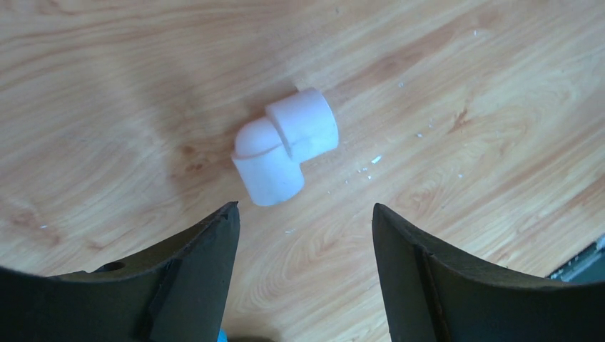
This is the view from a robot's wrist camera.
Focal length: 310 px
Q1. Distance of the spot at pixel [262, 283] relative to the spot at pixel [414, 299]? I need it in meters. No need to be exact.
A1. 0.15 m

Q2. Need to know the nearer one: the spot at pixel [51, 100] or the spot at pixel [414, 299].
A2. the spot at pixel [414, 299]

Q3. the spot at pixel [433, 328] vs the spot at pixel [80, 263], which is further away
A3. the spot at pixel [80, 263]

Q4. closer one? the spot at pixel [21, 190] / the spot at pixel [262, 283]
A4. the spot at pixel [21, 190]

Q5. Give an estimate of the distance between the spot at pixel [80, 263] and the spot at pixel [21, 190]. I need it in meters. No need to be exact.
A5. 0.05 m

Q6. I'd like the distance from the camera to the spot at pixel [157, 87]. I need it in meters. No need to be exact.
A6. 0.17 m

